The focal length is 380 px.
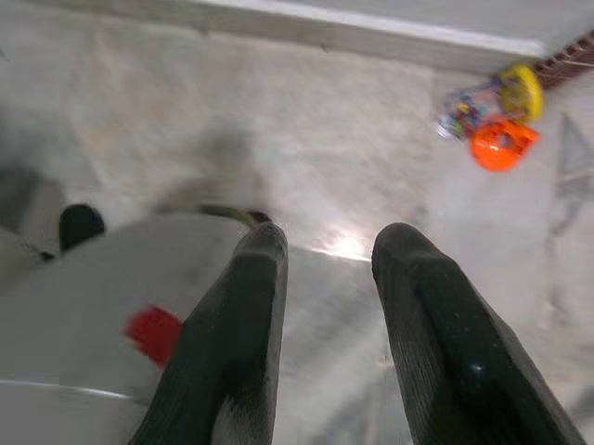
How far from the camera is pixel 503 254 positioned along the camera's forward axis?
2.025 ft

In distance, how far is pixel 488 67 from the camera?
22.67 inches

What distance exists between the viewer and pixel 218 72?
61.3 centimetres

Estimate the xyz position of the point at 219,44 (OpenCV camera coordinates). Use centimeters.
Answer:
(-12.5, -28.5, 61.0)

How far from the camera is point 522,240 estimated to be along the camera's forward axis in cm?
61.7

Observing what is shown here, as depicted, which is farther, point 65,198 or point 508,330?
point 65,198

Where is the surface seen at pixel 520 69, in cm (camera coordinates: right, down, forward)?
(32.0, -21.3, 53.1)

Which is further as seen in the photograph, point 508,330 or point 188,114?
point 188,114

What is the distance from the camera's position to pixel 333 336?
0.618 metres

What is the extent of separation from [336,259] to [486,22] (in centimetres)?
39.4

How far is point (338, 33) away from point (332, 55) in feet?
0.164

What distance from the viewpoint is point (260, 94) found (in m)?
0.613

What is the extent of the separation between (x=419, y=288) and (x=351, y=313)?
57.3cm

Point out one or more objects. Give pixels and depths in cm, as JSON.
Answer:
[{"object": "yellow-and-orange toy", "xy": [497, 122], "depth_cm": 58.8}]

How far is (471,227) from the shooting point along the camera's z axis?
24.24 inches

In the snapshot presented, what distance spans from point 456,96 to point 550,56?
0.132 metres

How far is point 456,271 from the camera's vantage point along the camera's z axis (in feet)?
0.233
